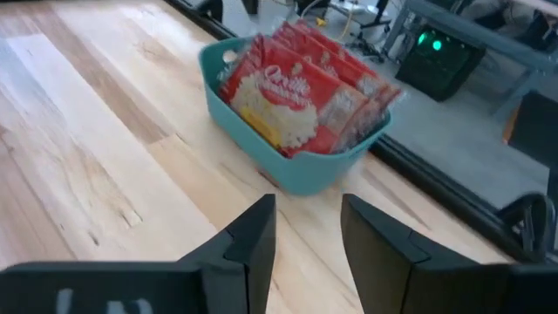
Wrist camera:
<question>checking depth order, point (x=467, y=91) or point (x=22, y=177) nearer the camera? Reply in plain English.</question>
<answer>Between point (x=467, y=91) and point (x=22, y=177), the one closer to the camera is point (x=22, y=177).</answer>
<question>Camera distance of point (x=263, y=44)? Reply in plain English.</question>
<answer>Point (x=263, y=44) lies at roughly 30.8 cm from the camera.</answer>
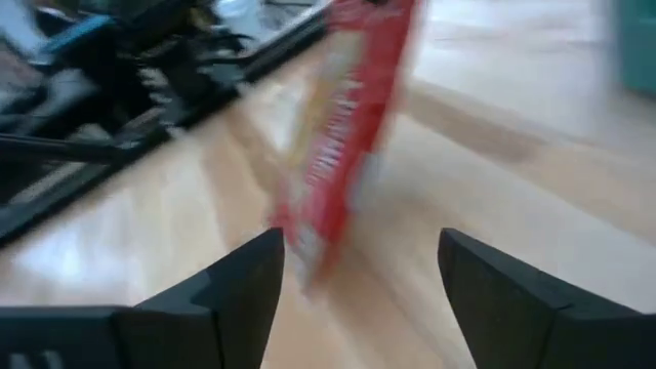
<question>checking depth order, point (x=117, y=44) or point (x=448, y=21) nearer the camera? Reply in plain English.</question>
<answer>Between point (x=117, y=44) and point (x=448, y=21), the one closer to the camera is point (x=448, y=21).</answer>
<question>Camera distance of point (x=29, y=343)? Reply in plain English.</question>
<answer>Point (x=29, y=343) lies at roughly 3.4 cm from the camera.</answer>
